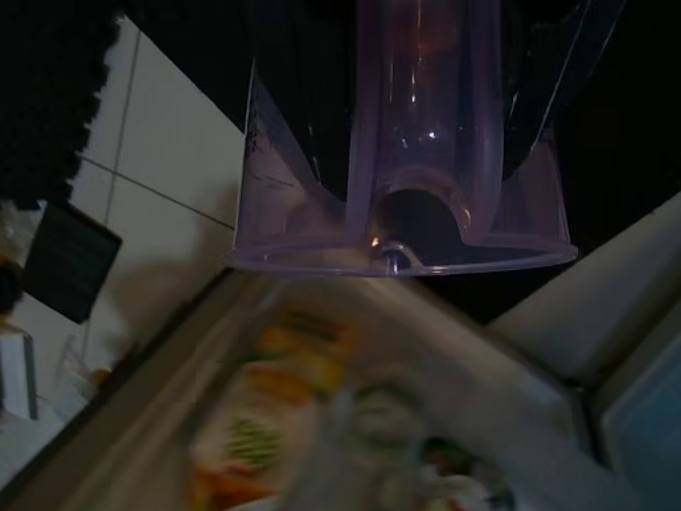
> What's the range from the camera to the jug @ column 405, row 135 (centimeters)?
8.6 cm.
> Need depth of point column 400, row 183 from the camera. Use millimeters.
90 mm.
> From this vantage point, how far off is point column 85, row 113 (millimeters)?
800 mm.
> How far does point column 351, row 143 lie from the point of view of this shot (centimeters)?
8.0 cm.
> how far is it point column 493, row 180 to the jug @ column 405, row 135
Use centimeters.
1.6 cm.
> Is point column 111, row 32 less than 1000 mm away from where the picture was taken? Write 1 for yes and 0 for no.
1
